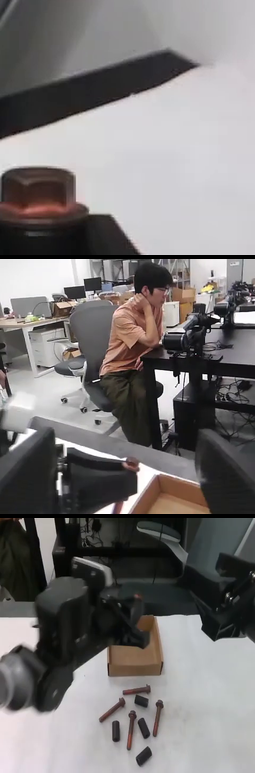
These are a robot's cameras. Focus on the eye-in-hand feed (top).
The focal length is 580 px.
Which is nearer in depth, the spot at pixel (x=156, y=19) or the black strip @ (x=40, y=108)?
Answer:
The black strip @ (x=40, y=108).
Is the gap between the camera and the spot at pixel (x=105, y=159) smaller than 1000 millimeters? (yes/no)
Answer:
Yes.
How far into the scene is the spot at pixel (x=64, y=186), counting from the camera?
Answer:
112 millimeters.
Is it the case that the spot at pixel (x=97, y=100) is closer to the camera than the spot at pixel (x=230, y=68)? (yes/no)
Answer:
Yes.
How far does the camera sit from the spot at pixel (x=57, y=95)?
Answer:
604 millimeters.
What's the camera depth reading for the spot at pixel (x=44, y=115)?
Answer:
564 millimeters.
